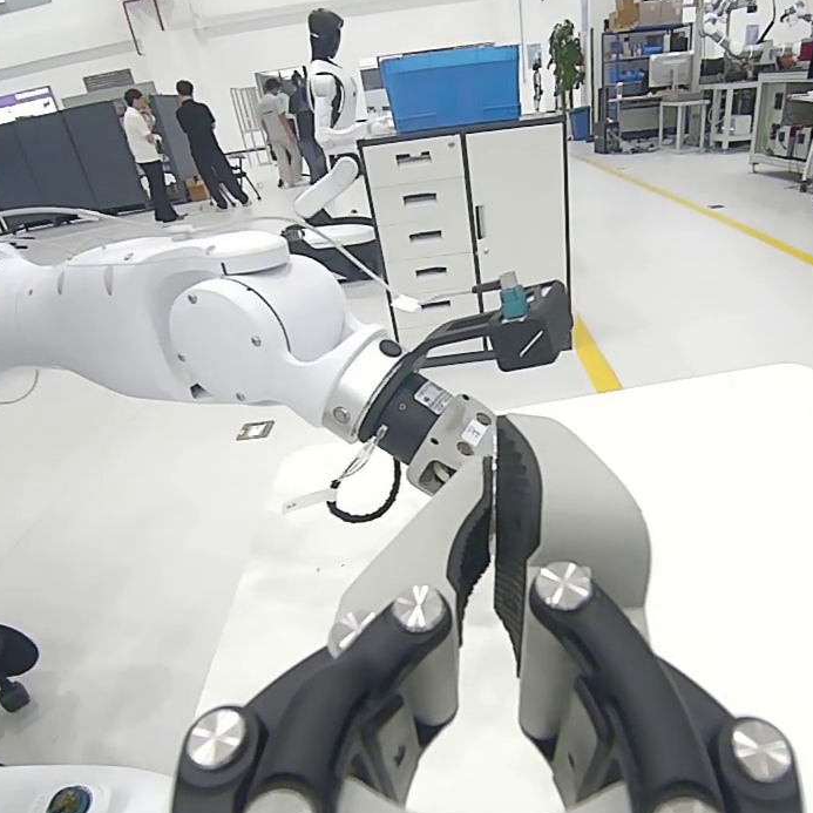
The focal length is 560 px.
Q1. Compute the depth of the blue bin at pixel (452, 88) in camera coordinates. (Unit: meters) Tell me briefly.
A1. The range from the camera to the blue bin at pixel (452, 88) is 2.05 meters.

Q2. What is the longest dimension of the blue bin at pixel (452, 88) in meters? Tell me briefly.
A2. The real-world length of the blue bin at pixel (452, 88) comes to approximately 0.49 meters.

